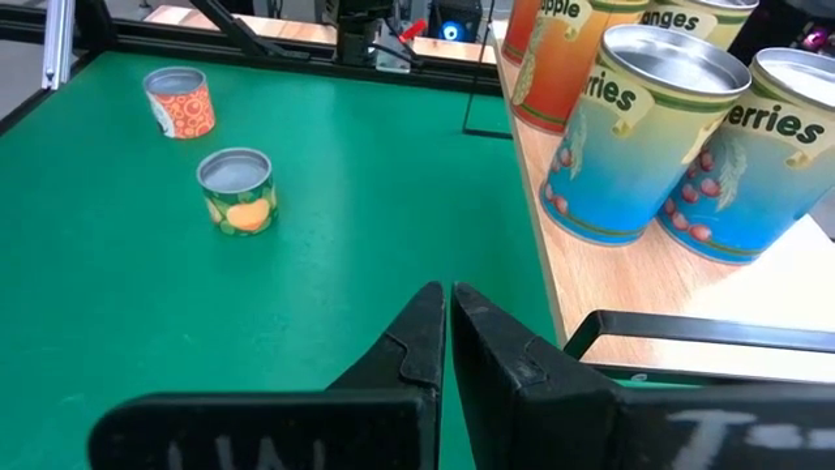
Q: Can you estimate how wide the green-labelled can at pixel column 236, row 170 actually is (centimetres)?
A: It measures about 5.8 cm.
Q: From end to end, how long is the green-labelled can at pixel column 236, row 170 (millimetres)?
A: I'd guess 84 mm.
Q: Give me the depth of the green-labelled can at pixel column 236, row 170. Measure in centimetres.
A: 39.5 cm, roughly.
